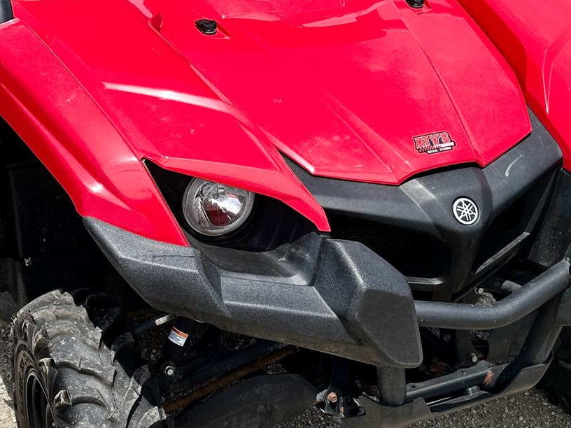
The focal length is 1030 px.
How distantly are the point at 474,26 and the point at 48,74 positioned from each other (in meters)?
1.08

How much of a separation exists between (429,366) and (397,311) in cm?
44

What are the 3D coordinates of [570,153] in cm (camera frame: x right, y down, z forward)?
(63, -14, 234)

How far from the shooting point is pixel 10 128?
8.07 feet

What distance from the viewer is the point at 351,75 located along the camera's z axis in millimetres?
2278

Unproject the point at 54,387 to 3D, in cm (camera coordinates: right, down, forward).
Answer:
(-49, 37, 217)

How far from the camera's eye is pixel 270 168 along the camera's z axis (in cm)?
205

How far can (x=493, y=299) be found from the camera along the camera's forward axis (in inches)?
91.1

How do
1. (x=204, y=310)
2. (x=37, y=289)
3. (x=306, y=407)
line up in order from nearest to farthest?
(x=204, y=310) → (x=306, y=407) → (x=37, y=289)

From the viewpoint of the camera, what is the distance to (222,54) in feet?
7.57

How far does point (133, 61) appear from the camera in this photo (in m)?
2.24

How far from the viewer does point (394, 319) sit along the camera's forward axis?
2015 mm

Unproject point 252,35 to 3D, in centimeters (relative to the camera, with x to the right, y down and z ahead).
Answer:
(-8, -42, 236)

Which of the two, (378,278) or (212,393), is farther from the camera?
(212,393)

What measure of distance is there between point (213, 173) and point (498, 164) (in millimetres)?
632

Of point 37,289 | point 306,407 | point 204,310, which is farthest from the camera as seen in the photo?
point 37,289

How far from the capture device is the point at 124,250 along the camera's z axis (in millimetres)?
1949

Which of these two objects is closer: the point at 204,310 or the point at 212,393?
the point at 204,310

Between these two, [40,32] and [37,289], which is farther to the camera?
[37,289]

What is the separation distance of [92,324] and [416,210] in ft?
2.47

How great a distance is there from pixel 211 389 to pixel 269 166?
2.08 feet

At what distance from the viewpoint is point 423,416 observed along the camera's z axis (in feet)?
7.45

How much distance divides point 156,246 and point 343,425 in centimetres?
67
